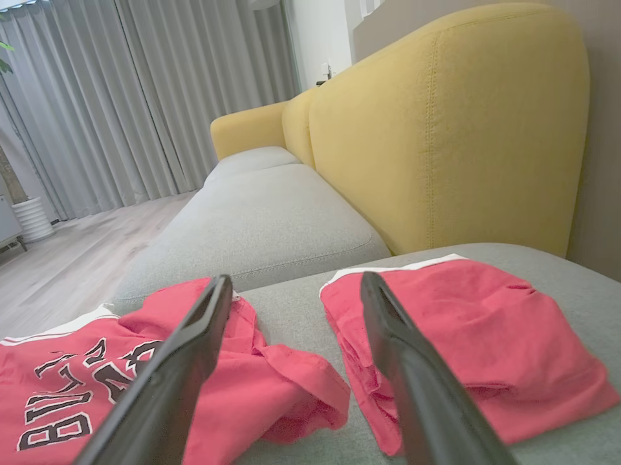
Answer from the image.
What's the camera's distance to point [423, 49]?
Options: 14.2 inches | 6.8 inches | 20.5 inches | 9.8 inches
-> 20.5 inches
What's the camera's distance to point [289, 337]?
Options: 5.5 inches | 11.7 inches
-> 11.7 inches
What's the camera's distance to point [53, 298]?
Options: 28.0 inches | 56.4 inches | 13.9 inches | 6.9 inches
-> 56.4 inches
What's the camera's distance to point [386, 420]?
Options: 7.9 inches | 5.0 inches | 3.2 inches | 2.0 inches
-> 7.9 inches
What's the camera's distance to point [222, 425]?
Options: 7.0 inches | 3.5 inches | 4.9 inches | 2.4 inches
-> 7.0 inches
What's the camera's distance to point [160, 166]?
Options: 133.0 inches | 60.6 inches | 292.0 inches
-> 133.0 inches
